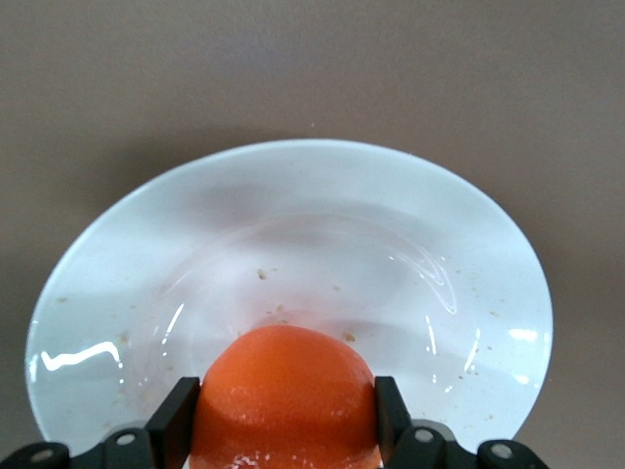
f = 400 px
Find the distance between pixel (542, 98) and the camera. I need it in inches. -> about 6.7 in
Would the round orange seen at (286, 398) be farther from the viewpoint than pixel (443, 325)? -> nope
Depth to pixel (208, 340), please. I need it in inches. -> about 7.5 in
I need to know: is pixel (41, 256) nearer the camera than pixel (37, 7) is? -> nope
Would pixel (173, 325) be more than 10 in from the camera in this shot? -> nope
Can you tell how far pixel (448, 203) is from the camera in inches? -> about 6.1 in
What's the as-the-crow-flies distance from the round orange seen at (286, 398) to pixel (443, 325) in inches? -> about 4.0 in
